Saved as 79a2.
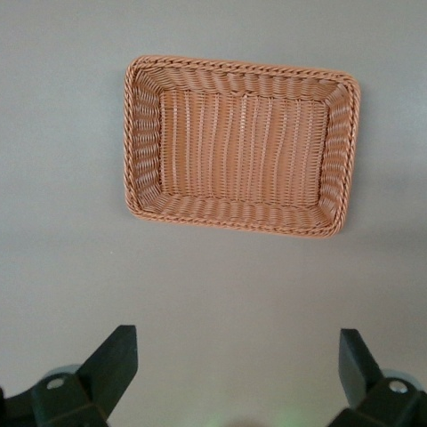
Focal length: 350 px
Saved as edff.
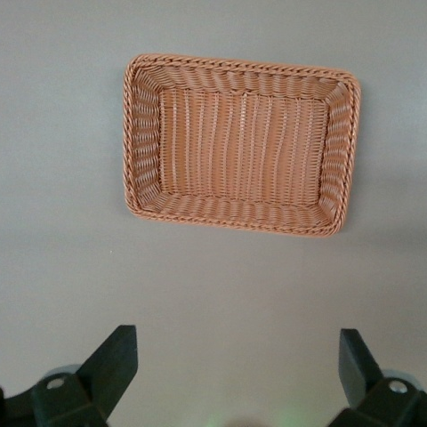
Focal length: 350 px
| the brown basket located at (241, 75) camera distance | 50.5 centimeters |
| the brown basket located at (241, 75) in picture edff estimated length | 34.7 centimeters |
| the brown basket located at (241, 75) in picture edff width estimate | 24.3 centimeters |
